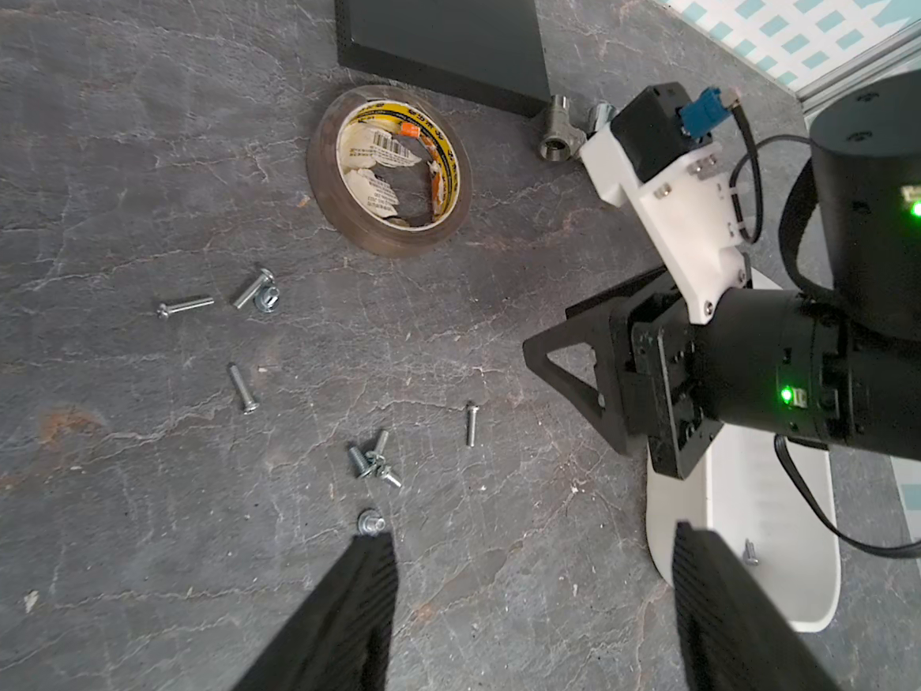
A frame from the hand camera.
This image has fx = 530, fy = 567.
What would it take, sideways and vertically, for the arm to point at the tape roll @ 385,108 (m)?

left by 0.086 / up by 0.022

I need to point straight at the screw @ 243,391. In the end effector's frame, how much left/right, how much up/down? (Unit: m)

left by 0.134 / down by 0.075

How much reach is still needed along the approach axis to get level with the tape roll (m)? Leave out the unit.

0.272

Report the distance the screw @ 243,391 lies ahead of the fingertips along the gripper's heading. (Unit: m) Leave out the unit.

0.137

